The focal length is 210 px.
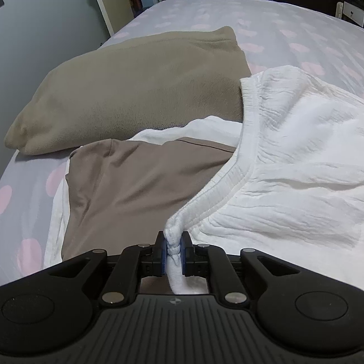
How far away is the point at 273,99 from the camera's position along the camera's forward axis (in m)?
0.24

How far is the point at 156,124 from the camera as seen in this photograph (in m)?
0.29

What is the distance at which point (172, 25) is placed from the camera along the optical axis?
665 millimetres

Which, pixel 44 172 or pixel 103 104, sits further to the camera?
pixel 44 172

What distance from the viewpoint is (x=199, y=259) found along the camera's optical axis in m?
0.10

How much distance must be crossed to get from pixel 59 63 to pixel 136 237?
167.4cm

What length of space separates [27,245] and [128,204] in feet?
0.78

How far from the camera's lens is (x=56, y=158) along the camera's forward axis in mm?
364

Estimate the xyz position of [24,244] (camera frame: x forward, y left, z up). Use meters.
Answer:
(0.279, 0.276, -0.107)

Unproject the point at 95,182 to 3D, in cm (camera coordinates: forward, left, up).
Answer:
(22.1, 9.7, -0.1)

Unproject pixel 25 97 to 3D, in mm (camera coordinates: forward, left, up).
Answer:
(1026, 1036, 576)

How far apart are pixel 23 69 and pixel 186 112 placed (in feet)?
4.49

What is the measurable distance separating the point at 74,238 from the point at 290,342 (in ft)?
0.68

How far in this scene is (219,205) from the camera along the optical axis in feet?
0.58

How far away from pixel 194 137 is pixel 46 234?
0.27 metres

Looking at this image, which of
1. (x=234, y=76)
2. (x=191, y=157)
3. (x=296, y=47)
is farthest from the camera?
(x=296, y=47)

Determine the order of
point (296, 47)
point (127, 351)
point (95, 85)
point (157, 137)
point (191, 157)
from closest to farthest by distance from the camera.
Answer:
1. point (127, 351)
2. point (191, 157)
3. point (157, 137)
4. point (95, 85)
5. point (296, 47)

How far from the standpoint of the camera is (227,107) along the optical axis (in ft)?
0.93

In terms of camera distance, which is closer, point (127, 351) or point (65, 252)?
point (127, 351)

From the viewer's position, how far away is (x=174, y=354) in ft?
0.13

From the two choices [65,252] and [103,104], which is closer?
[65,252]

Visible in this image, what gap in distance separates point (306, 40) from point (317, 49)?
0.254ft

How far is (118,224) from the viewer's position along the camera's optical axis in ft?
0.65
